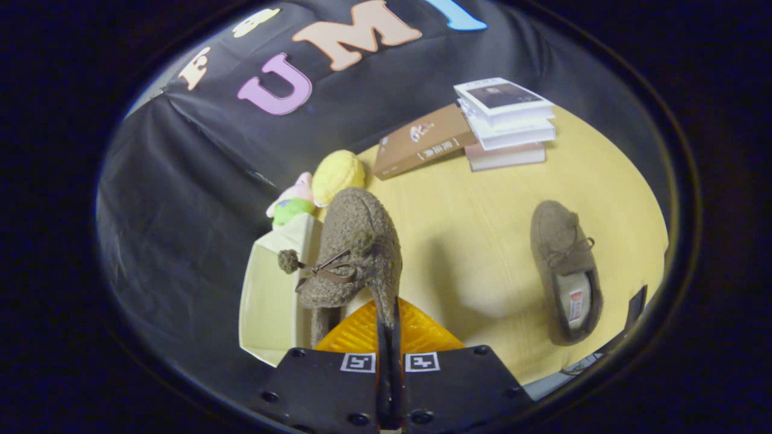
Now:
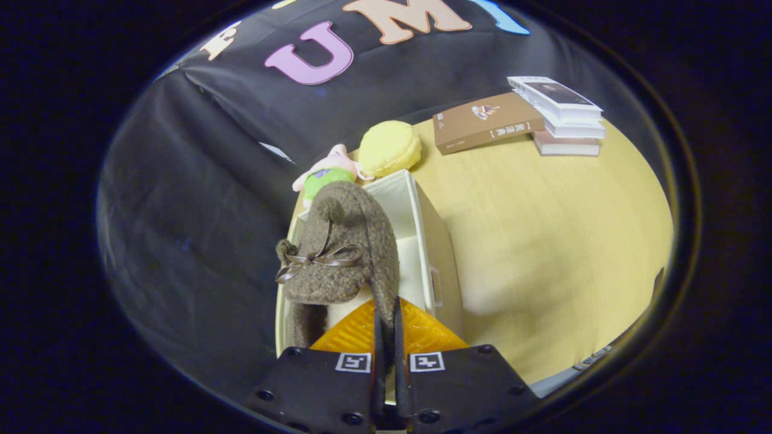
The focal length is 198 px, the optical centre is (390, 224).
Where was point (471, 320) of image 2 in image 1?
hidden
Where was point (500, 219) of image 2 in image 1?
[417, 241]
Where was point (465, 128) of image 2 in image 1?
[400, 152]
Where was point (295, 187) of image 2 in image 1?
[269, 214]
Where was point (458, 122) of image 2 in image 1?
[396, 146]
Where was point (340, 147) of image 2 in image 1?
[306, 175]
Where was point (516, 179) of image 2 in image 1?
[440, 200]
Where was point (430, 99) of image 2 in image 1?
[388, 119]
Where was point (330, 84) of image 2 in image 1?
[296, 113]
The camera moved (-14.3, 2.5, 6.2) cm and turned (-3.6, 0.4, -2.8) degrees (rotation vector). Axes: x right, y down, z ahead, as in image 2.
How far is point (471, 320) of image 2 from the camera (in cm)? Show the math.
In image 1: hidden, so can't triangulate
Estimated depth ≈ 24.9 cm
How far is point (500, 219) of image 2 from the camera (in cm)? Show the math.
In image 1: (417, 241)
Lens distortion: too large to triangulate
Estimated depth ≈ 30.0 cm
